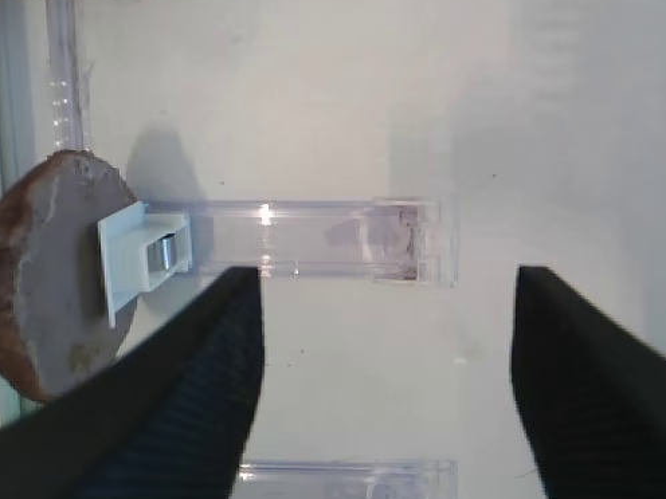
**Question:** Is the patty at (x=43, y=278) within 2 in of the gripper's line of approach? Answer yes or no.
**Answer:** no

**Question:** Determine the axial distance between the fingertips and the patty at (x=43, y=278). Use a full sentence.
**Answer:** The axial distance from the jaws to the patty at (x=43, y=278) is 88 mm.

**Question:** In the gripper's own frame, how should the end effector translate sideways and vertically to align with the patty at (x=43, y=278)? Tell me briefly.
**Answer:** The gripper should go 114 mm left and 44 mm down.

